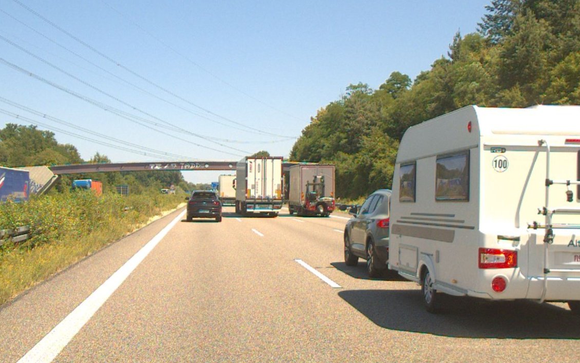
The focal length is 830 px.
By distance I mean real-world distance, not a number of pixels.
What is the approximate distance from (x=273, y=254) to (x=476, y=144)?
12.0 meters

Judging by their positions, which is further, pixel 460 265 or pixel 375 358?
pixel 460 265

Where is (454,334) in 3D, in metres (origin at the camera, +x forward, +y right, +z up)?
(9.61, 1.86, -1.65)

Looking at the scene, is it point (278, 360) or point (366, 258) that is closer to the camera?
point (278, 360)

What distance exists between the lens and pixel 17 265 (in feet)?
48.7

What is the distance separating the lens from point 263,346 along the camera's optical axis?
8.55 metres

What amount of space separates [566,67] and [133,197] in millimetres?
24566

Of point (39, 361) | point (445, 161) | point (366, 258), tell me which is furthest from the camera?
point (366, 258)

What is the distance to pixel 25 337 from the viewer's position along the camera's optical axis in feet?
28.4

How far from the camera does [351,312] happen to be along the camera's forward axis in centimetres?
1103

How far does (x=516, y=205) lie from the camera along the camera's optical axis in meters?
8.34

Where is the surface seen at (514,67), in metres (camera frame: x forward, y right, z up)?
(61.82, 16.14, 7.80)

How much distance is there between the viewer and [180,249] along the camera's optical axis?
22.8 m

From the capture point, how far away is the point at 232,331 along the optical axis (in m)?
9.29

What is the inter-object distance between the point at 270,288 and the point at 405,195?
3.01m

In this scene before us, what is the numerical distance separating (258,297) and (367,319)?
7.78 ft

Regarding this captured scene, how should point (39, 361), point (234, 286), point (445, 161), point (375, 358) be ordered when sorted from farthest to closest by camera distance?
1. point (234, 286)
2. point (445, 161)
3. point (375, 358)
4. point (39, 361)

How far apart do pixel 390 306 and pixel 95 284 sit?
5.19 m

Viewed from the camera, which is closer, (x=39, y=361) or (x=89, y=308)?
(x=39, y=361)

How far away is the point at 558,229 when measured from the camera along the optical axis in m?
8.28

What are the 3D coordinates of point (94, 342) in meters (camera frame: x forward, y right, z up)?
(8.52, -2.03, -1.59)

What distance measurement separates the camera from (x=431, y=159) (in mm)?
11384

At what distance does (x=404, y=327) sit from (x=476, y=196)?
1.67 m
